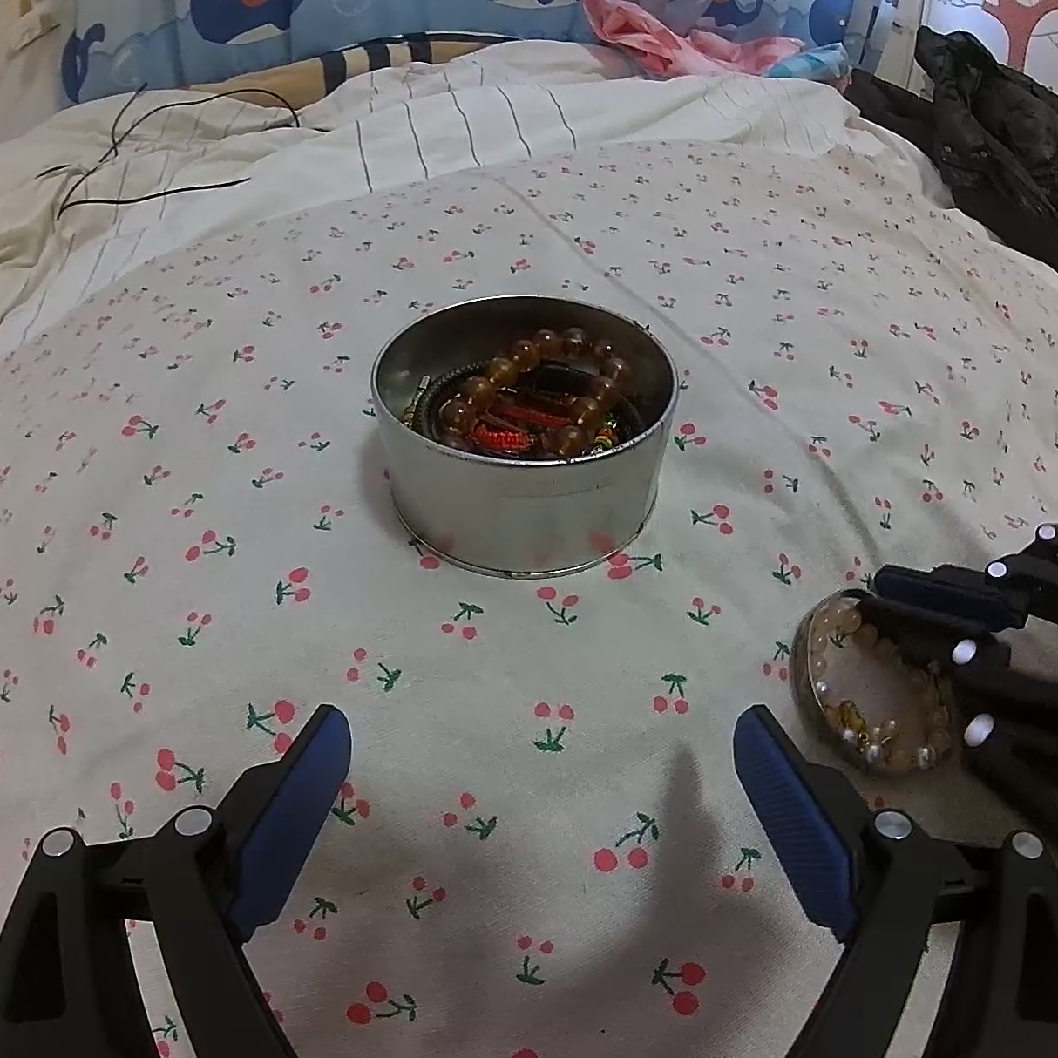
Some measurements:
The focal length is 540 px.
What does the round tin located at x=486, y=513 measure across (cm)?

8.1 centimetres

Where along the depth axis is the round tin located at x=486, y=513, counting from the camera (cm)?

14.8 centimetres

